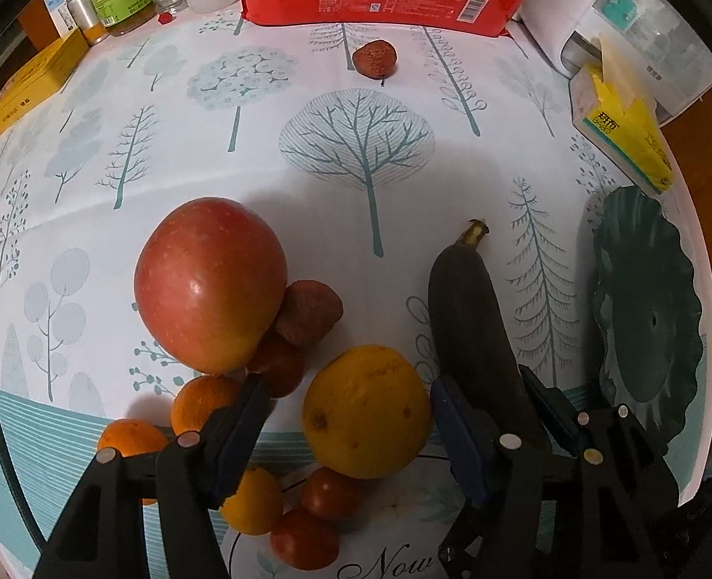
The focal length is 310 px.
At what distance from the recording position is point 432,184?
0.17 meters

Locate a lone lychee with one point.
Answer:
(374,59)

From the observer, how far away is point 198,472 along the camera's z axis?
5.8 cm

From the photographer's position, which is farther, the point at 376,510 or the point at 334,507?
the point at 376,510

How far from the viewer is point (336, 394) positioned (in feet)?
0.34

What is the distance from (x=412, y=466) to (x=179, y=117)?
0.27m

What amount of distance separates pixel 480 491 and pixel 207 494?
0.07 metres

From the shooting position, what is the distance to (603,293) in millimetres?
147

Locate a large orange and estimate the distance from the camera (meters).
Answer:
(367,412), 0.100 meters

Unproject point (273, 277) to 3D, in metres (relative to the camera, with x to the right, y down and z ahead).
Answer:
(-0.029, -0.004, 0.106)

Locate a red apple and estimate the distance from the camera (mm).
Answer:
(209,284), 88 mm

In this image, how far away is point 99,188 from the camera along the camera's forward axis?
15.0 cm

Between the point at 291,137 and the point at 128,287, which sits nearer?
the point at 128,287

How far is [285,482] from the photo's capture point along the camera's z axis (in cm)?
13.1

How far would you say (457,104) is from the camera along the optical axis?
0.20m

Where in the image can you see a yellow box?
(33, 86)

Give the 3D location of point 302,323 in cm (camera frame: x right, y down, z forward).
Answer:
(-2.2, 1.4, 12.2)

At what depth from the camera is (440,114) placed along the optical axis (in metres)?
0.19

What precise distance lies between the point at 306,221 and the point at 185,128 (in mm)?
118

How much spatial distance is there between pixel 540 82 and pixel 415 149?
215 mm
